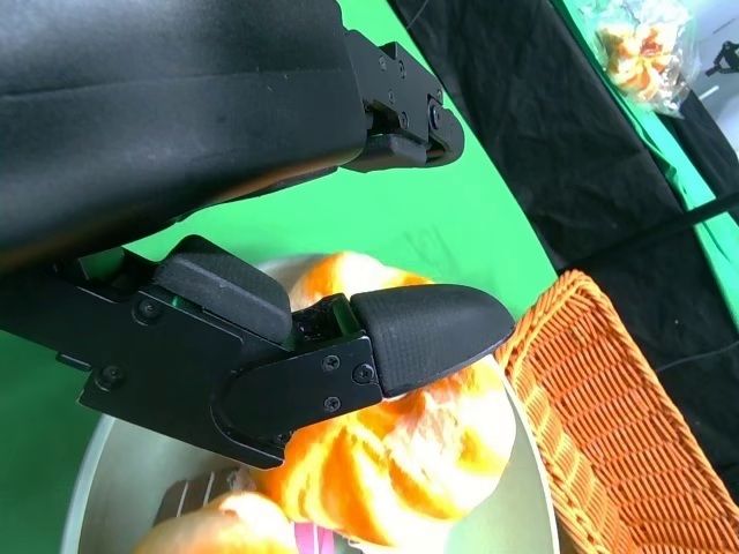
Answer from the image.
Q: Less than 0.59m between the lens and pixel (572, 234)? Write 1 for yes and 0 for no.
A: 0
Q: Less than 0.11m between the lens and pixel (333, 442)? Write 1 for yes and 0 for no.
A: 0
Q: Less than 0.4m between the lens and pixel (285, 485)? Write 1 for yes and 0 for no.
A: 1
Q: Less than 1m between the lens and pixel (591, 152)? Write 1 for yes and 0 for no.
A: 1
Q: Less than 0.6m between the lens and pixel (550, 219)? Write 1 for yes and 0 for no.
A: 0
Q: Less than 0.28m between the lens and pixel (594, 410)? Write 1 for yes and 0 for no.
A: 0
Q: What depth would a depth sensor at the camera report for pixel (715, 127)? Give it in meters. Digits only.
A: 1.072
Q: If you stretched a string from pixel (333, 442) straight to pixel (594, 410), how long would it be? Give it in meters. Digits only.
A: 0.323
